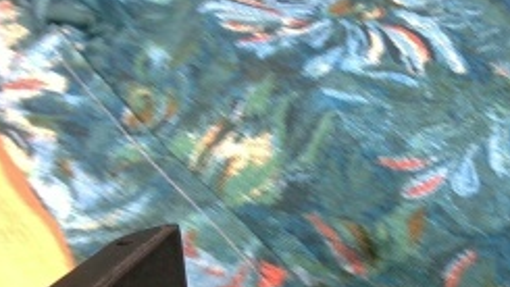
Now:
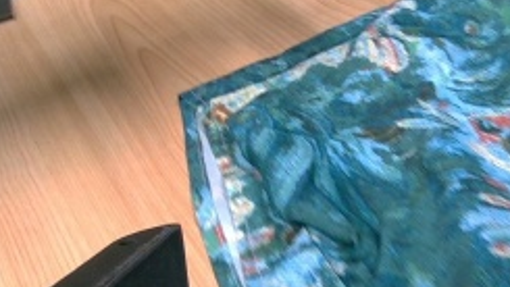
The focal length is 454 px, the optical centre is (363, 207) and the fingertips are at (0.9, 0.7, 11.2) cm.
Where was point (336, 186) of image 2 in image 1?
[99, 0]
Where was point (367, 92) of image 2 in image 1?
out of view
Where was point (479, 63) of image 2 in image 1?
out of view
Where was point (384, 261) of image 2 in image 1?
[121, 35]
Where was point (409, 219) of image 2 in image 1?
[164, 19]
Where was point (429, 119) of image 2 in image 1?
out of view
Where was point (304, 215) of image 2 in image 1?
[56, 11]
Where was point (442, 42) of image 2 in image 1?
out of view
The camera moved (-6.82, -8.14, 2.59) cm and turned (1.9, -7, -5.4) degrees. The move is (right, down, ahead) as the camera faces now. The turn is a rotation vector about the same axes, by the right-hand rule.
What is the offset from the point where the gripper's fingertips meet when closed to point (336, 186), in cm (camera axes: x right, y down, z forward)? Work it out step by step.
Match in image 1: (99, 0)
Lens distortion: small
Corrected for the turn = (99, 0) rotated by (-1.9, 7, 5.4) degrees = (190, 9)
Disparity in y = 9 - 186 = -177 px
Pixels from centre = 9 - 207 = -198 px
Depth = (focal length · move down - pixels from centre · move ahead) / disparity = (454 · (-8.14) - (-198) · 2.59) / (-177) = (-3695.56 - (-512.82)) / (-177) = -3182.74 / (-177) = 18.0 cm
Right of the camera = (x - centre x) · depth / focal length = (336 - 363) · 18.0 / 454 = -1.1 cm
Down from the camera = (y - centre y) · depth / focal length = (186 - 207) · 18.0 / 454 = -0.8 cm
From the fingertips = (right, down, depth) - fingertips = (-1.1, -0.8, 18.0) - (0.9, 0.7, 11.2) = (-2.0, -1.5, 6.8) cm
If I closed now, would that point be between the fingertips? no
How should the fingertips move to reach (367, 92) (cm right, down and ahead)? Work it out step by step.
Match in image 1: out of view, so can't triangulate
Estimated depth ≈ 22.0 cm
Right of the camera = (x - centre x) · depth / focal length = (367 - 363) · 22.0 / 454 = 0.2 cm
Down from the camera = (y - centre y) · depth / focal length = (92 - 207) · 22.0 / 454 = -5.6 cm
From the fingertips = (right, down, depth) - fingertips = (0.2, -5.6, 22.0) - (0.9, 0.7, 11.2) = (-0.7, -6.3, 10.8) cm
If I closed now, would that point be between the fingertips? no
